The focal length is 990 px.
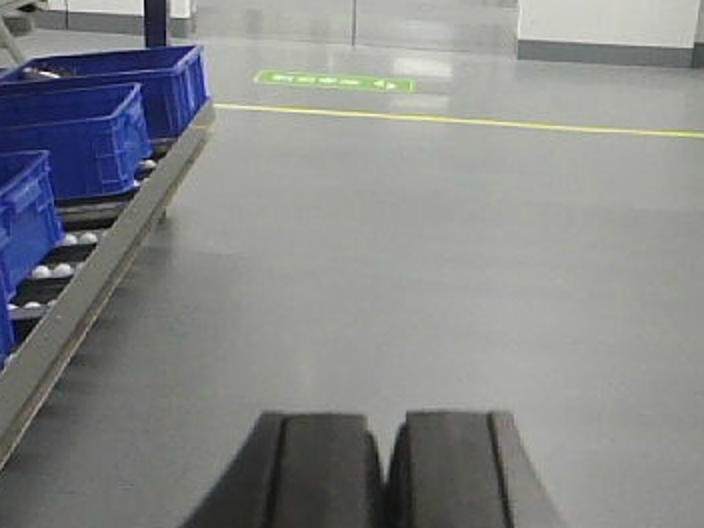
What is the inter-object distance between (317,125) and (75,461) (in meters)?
2.316

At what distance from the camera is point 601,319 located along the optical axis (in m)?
2.335

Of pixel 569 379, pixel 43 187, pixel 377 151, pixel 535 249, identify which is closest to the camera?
pixel 43 187

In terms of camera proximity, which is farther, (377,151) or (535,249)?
(377,151)

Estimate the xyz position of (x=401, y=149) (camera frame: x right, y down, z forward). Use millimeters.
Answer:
(183, -423, 3597)

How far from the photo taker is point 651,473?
1771 mm

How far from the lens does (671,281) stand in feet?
8.434

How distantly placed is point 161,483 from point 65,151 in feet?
2.231

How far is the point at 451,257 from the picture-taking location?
2659 millimetres

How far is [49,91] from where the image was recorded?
221.5 cm

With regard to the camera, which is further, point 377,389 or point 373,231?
point 373,231

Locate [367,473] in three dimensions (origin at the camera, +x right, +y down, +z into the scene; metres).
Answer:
(0.002, 0.022, 0.105)

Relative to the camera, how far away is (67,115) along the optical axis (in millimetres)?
2173

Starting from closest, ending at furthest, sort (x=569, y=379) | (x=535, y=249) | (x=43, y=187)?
(x=43, y=187) → (x=569, y=379) → (x=535, y=249)

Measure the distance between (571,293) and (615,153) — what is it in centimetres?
134.4

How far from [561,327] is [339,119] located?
1.905m

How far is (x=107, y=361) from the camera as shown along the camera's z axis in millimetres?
2068

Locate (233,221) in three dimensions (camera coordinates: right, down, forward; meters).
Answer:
(-0.341, -0.124, 2.840)

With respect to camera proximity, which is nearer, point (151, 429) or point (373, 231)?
point (151, 429)

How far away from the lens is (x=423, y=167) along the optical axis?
3395mm

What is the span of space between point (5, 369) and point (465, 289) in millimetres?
1406

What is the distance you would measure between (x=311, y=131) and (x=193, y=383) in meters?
1.949

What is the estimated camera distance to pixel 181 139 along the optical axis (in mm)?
2314
